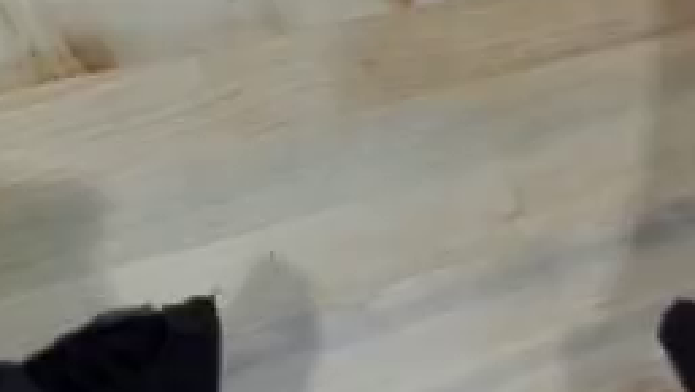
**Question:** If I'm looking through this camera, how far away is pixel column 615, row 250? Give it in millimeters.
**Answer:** 577 mm

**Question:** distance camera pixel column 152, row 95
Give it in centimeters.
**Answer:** 46.8 cm

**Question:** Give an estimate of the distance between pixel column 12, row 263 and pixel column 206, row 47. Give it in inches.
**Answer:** 5.6 in

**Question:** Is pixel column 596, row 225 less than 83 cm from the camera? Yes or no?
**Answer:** yes

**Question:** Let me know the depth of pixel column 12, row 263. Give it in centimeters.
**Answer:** 43.4 cm

